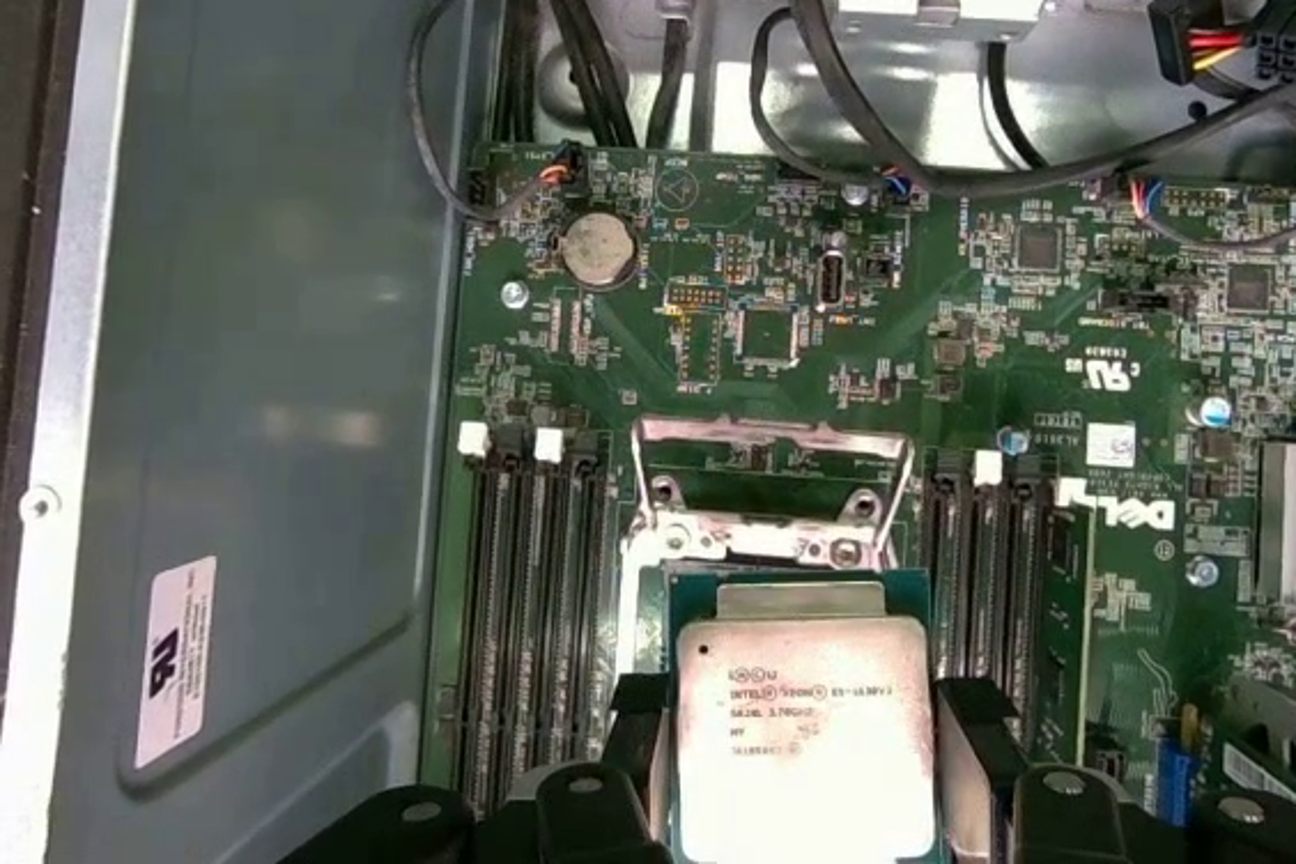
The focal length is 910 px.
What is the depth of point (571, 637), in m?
0.251
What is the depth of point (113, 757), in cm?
13.4
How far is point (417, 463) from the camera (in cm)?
24.4
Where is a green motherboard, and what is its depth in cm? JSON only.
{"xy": [1081, 382], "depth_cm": 25.1}
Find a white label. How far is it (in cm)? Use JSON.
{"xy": [180, 600], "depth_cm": 14.7}
